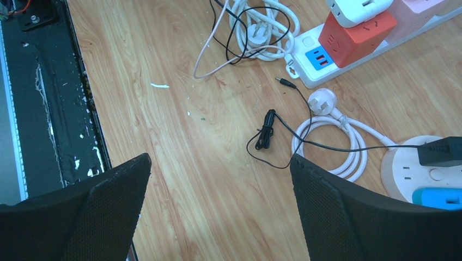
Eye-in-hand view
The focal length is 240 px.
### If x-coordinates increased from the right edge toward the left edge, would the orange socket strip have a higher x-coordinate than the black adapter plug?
yes

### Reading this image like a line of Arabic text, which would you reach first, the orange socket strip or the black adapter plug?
the black adapter plug

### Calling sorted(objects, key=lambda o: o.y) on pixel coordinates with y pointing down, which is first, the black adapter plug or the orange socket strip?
the orange socket strip

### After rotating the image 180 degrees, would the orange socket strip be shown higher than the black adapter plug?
no

